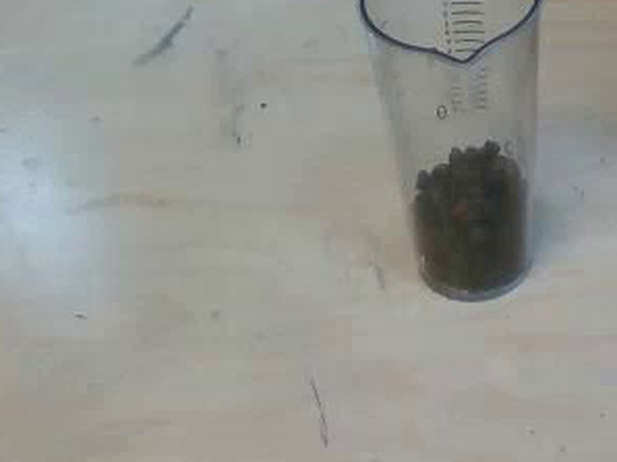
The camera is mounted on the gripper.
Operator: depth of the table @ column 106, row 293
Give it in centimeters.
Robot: 44.9 cm
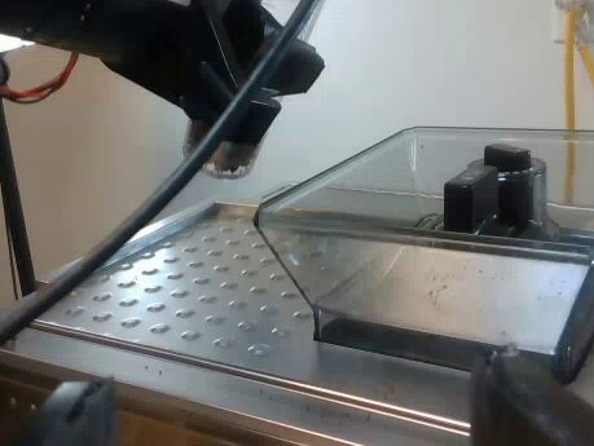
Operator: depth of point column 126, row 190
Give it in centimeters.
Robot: 154.2 cm
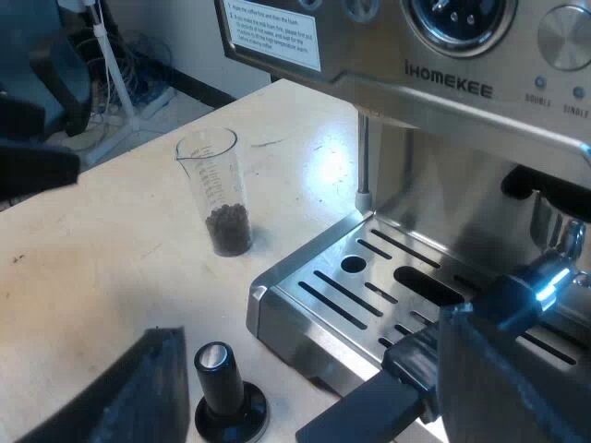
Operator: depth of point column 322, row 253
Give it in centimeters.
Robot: 43.7 cm
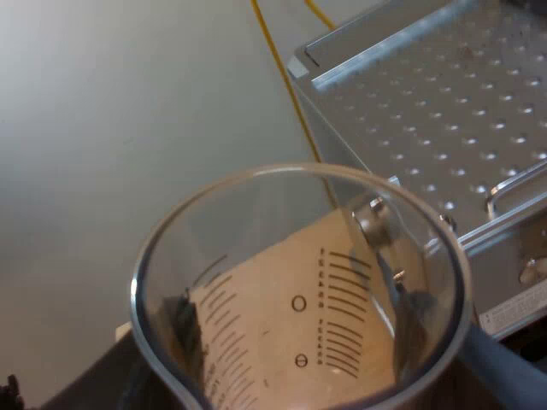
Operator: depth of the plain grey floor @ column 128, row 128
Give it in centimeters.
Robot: 108.2 cm
